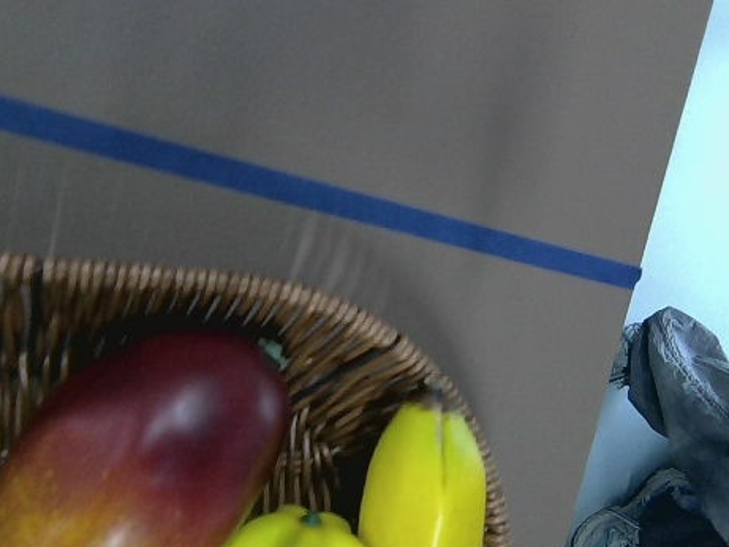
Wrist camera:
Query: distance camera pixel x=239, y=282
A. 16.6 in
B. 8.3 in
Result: B
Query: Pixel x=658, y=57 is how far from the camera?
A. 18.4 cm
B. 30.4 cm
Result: B
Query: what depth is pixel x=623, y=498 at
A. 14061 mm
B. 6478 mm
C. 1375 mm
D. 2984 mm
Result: C
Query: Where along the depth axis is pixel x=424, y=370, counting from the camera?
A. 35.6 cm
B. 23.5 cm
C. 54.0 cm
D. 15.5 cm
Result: B
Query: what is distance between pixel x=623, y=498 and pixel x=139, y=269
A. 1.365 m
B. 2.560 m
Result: A
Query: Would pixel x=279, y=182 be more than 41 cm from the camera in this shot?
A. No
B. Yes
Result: A
